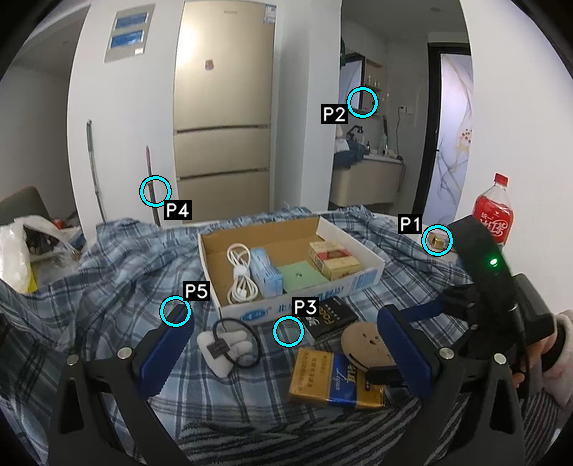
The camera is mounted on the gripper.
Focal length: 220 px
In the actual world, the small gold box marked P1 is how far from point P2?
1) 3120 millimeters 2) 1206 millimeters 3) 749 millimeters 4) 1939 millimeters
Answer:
4
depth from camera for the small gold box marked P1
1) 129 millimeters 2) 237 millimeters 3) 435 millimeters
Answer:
3
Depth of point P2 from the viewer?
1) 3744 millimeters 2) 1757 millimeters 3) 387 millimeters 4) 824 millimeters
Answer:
2
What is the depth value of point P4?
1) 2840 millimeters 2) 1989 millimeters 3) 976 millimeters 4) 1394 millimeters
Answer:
4
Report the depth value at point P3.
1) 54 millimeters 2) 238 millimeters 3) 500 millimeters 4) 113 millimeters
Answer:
2
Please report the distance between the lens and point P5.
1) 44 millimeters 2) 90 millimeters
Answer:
2
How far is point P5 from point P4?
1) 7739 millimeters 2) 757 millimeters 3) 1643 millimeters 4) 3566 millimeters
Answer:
3
